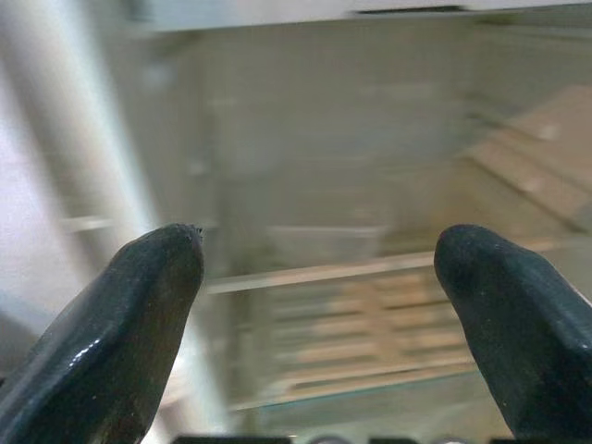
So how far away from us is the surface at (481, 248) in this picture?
~83 mm
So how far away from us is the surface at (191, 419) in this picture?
~292 mm
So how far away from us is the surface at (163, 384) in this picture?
~81 mm
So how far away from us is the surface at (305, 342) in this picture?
~456 mm
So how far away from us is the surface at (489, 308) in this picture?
~79 mm
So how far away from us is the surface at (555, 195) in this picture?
~380 mm
